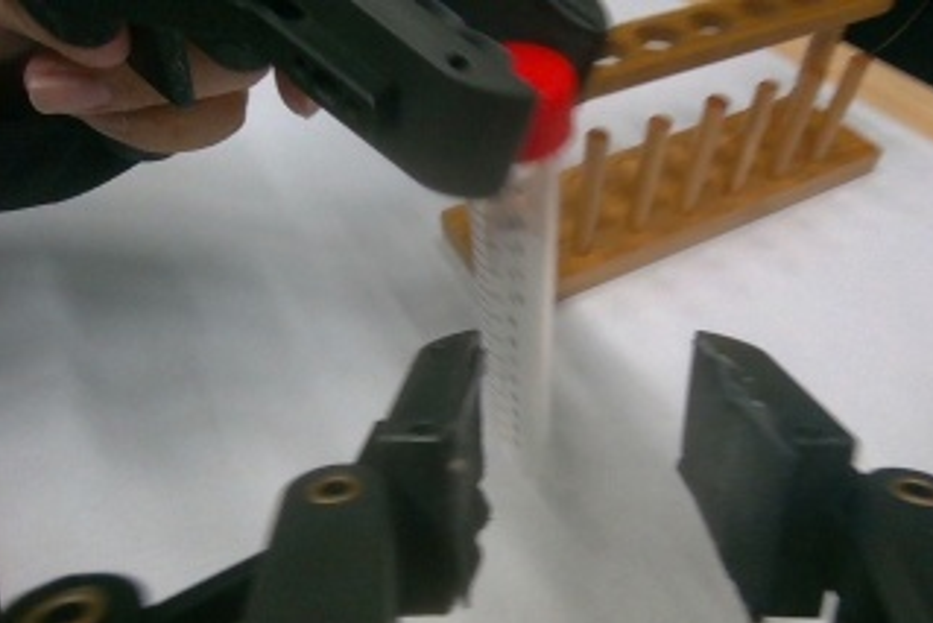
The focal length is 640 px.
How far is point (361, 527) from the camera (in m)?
0.06
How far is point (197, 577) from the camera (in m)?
0.21
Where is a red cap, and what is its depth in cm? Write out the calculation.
Pixel: (542, 65)
Edge pixels: (538, 44), (552, 151)
Apparent span = sqrt((552 - 538)^2 + (151 - 44)^2) = 108 px
Real span: about 1.8 cm
Depth = focal length * real span / apparent span = 640 * 1.8 / 108 = 10.7 cm
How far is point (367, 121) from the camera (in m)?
0.10
